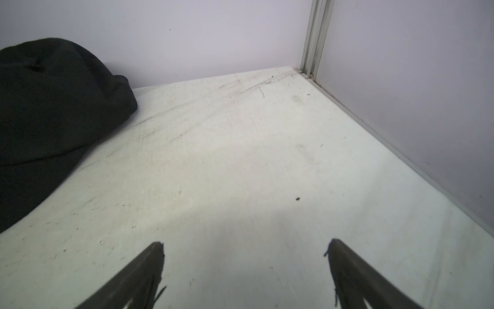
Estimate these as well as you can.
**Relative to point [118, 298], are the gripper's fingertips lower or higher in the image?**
higher

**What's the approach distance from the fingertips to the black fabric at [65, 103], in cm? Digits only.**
14

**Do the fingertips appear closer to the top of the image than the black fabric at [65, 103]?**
no

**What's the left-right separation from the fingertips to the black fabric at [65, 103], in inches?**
left: 8

